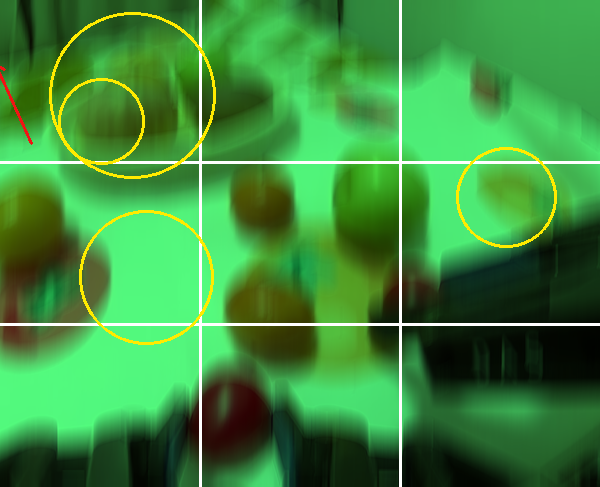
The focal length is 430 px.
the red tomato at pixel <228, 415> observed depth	0.129m.
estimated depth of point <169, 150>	0.247m.
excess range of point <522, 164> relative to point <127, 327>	0.150m.
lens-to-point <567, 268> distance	0.101m.
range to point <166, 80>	0.339m.
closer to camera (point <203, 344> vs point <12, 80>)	Point <203, 344>.
